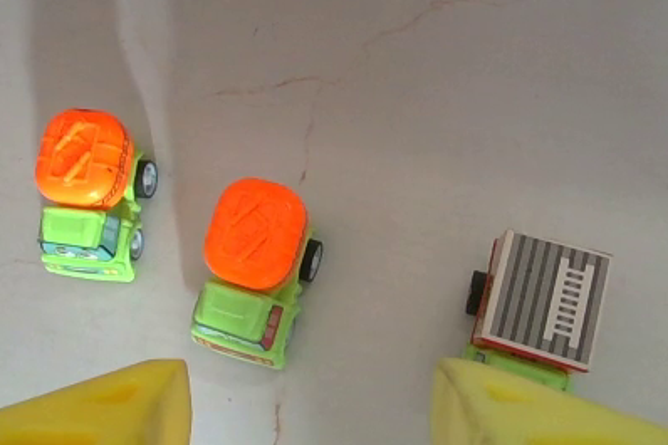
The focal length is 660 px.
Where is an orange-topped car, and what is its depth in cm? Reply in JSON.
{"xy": [262, 252], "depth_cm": 17.6}
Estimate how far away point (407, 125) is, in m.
0.217
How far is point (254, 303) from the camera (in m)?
0.177
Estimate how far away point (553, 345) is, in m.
0.155
